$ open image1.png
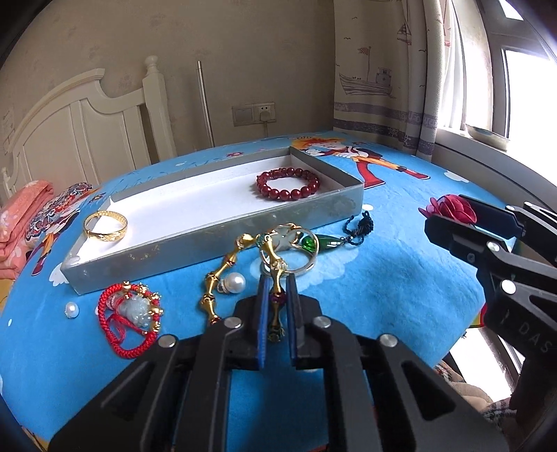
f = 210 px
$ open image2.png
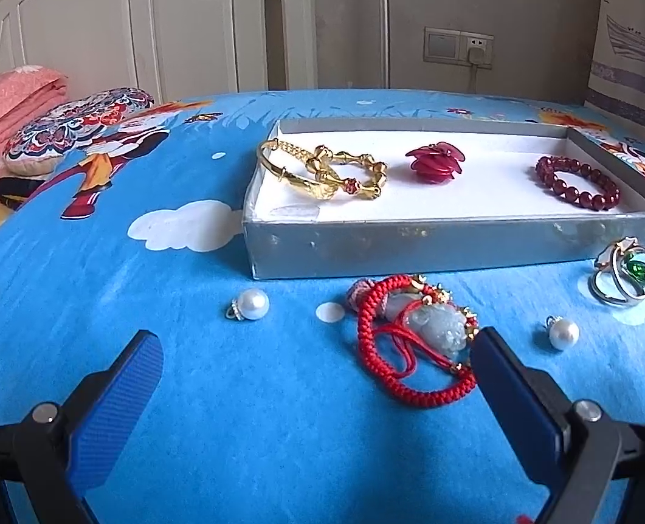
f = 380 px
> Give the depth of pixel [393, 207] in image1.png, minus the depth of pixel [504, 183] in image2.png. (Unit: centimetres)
-5.2
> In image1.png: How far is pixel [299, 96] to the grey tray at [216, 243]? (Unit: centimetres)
83.6
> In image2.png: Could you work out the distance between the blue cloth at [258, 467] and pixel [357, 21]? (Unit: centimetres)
91.0
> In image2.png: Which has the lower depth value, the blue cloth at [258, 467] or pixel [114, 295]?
blue cloth at [258, 467]
